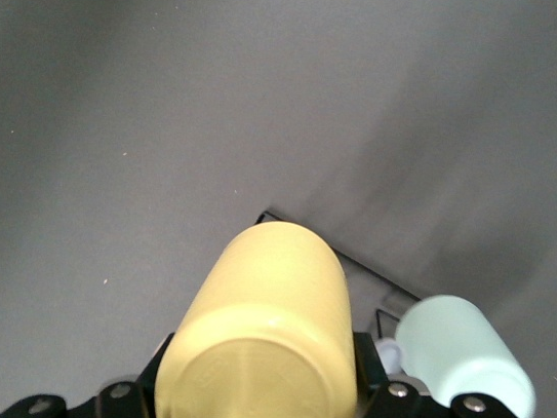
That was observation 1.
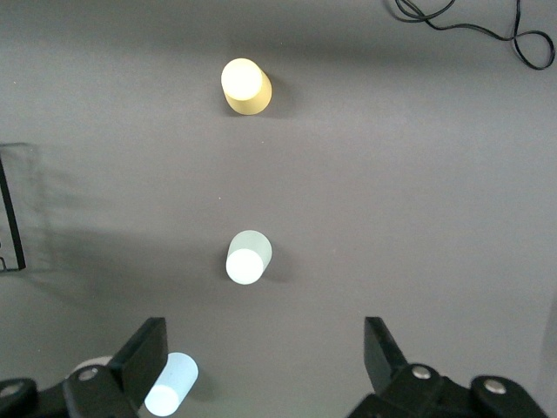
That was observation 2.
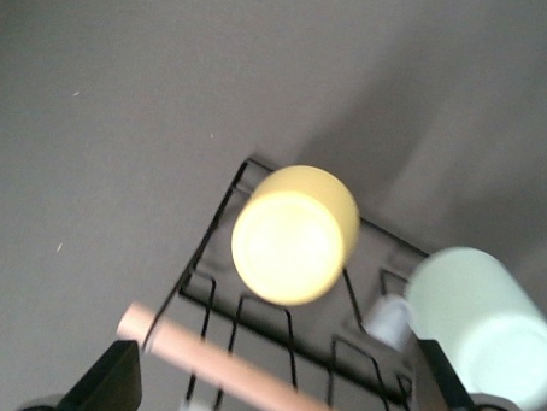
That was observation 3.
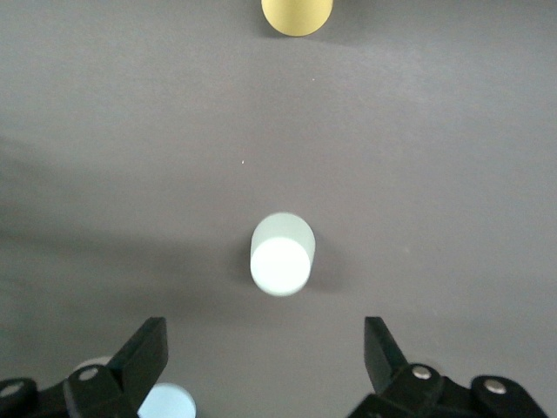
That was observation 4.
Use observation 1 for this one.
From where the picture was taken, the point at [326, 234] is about 37.8 centimetres away.
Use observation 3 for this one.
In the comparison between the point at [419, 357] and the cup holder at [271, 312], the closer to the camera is the point at [419, 357].
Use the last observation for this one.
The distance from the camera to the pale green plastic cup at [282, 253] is 30.8 centimetres.
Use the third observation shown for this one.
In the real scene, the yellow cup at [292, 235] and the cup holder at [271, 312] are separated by 19.8 centimetres, point to point.
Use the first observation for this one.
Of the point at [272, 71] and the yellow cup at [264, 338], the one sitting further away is the point at [272, 71].
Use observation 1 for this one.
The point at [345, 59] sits 35.5 centimetres from the camera.
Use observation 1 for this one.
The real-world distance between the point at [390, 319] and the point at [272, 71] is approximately 26.2 centimetres.
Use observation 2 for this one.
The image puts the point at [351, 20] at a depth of 52.8 centimetres.
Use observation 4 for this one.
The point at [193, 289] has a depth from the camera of 40.7 centimetres.
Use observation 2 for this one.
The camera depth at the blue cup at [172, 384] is 54.9 centimetres.
